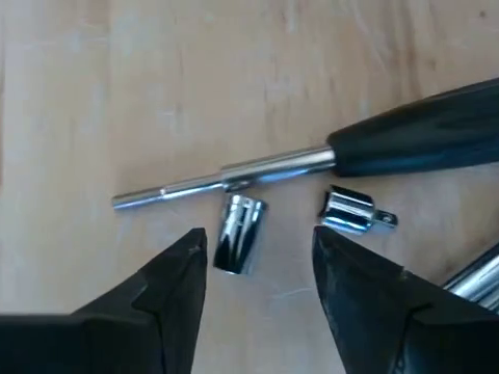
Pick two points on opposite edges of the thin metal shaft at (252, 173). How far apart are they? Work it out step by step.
True span ≈ 8.3 cm
Endpoints: (112, 203), (334, 156)
Span in the image = √((334 − 112)² + (203 − 156)²) = 227 px
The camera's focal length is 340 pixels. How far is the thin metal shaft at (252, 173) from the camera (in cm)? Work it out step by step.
Depth = focal length × true span / span in the image = 340 × 8.3 / 227 = 12.4 cm
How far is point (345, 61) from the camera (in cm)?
13.7
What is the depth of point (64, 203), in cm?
12.9
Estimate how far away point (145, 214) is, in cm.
12.8
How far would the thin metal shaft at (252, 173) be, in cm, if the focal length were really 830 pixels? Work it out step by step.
Depth = focal length × true span / span in the image = 830 × 8.3 / 227 = 30.3 cm
